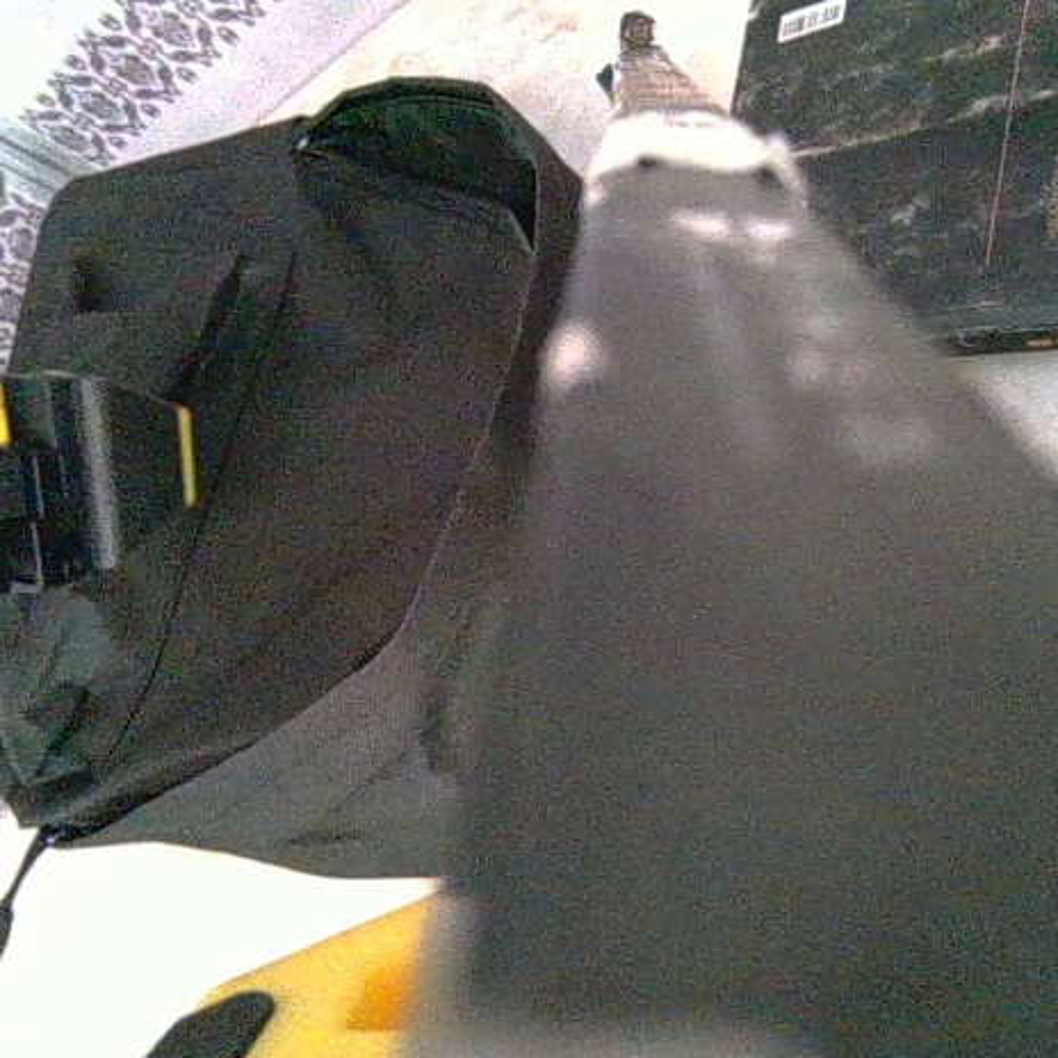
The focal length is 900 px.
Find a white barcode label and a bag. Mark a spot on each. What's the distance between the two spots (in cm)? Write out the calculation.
White barcode label: pixel (790, 33), depth ≈ 31.7 cm
Bag: pixel (334, 283), depth ≈ 36.3 cm
Offset across the image ≈ 19.2 cm
Depth offset = 36.3 − 31.7 = 4.6 cm
Straight-line distance = √(offset across the image² + depth offset²) = √(19.2² + 4.6²) = 19.7 cm
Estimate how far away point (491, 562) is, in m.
0.253
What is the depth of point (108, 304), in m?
0.424
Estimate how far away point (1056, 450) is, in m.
0.238
